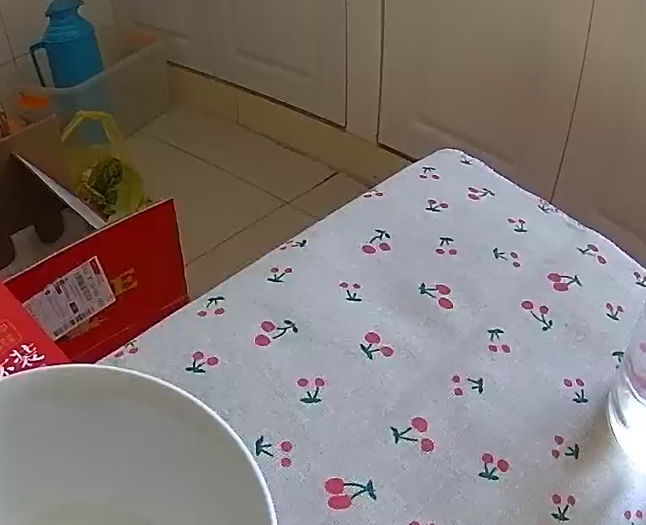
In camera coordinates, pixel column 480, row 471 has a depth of 0.213 m.
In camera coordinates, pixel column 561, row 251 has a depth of 0.310 m.
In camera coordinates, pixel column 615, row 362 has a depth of 0.260 m.
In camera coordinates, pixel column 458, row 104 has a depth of 1.100 m.
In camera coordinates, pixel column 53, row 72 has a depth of 1.342 m.
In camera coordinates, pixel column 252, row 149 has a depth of 1.459 m.
